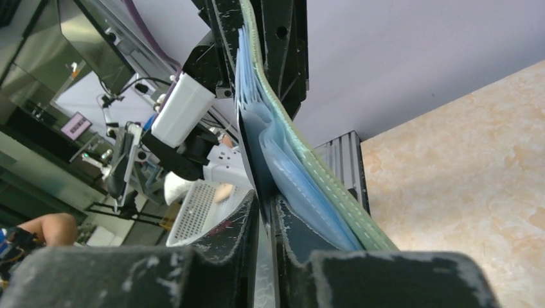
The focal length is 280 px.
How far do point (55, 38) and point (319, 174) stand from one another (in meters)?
4.81

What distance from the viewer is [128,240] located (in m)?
3.78

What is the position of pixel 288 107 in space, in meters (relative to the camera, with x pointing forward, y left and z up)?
(0.216, -0.013, 0.038)

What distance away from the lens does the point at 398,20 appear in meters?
0.58

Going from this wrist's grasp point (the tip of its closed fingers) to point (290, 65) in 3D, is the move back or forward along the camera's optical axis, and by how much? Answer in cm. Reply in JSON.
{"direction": "forward", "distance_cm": 5.4}

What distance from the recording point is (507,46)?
0.57m

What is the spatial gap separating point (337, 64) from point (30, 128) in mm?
5119

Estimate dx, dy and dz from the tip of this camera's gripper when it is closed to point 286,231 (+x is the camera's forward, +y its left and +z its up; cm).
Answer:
(-6.0, -0.8, -0.4)

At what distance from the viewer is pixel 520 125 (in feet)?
1.59

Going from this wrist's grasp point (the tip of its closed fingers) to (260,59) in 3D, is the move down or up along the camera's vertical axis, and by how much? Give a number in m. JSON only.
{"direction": "up", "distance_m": 0.058}

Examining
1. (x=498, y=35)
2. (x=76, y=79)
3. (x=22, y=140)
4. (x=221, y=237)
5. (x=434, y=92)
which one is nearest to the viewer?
(x=221, y=237)

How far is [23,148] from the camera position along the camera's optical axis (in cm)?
416.1

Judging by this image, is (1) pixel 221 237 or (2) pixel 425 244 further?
(2) pixel 425 244

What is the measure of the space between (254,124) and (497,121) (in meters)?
0.60

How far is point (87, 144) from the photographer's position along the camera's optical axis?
10.689 feet

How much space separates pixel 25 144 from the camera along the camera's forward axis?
4.16 m

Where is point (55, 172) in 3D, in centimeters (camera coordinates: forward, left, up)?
(433.8, 343.0, -25.9)

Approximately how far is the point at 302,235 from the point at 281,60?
0.420 feet

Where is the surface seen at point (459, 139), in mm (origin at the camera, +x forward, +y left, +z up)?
(547, -372, 33)

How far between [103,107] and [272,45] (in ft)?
12.41

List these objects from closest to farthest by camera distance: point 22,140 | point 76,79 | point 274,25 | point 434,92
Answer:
1. point 274,25
2. point 434,92
3. point 76,79
4. point 22,140

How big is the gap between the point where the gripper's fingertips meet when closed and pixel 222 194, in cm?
88.4

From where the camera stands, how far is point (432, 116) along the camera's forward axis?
2.077 ft

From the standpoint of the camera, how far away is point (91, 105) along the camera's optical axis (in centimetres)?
329.0

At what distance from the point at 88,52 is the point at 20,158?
488.0 cm

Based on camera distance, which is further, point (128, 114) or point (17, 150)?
point (17, 150)

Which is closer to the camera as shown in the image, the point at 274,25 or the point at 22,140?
the point at 274,25
